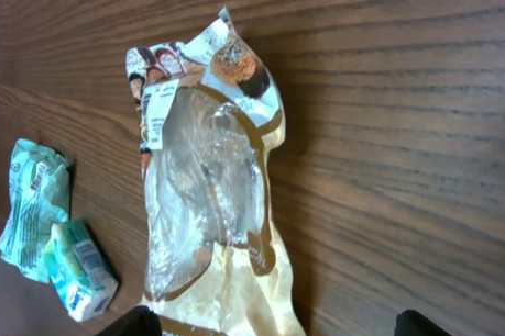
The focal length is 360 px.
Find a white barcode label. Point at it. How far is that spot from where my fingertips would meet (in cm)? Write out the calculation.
Where the fingertips would meet: pixel (283, 326), depth ≈ 9.5 cm
White barcode label: pixel (158, 93), depth ≈ 20.1 cm
Ahead = object depth − fingertip depth = 20.1 − 9.5 = 10.6 cm
Right of the fingertips ≈ -7.0 cm
Down from the fingertips ≈ -9.2 cm
Total distance = √(ahead² + right² + down²) = √(10.6² + (-7.0)² + (-9.2)²) = 15.7 cm
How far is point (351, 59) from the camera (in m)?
0.16
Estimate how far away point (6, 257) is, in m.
0.34
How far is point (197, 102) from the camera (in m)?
0.17
